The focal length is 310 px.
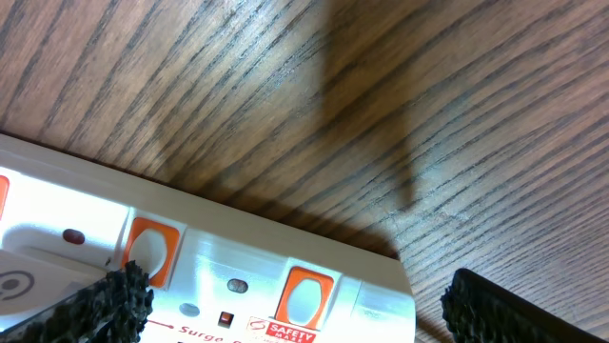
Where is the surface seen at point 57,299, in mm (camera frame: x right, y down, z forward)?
(-67, 35, 84)

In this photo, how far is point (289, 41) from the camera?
0.091 m

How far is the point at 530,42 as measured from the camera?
88mm

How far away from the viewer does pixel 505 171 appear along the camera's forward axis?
106mm

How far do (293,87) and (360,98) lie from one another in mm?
21

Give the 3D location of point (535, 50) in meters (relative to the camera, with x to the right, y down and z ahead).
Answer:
(0.068, -0.035, 0.089)

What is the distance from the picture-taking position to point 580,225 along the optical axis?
4.48 inches

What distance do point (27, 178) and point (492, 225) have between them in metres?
0.163

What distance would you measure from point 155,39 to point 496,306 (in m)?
0.118

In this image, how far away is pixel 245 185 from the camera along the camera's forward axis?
0.114m

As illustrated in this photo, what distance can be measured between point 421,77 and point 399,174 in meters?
0.034

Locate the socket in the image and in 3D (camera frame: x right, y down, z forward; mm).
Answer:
(219, 250), at (-28, 27, 106)

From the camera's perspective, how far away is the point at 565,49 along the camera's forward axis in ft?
0.290

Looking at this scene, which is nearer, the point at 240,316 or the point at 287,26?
the point at 287,26

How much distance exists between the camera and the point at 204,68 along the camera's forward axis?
0.096 metres

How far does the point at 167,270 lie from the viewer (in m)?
0.106
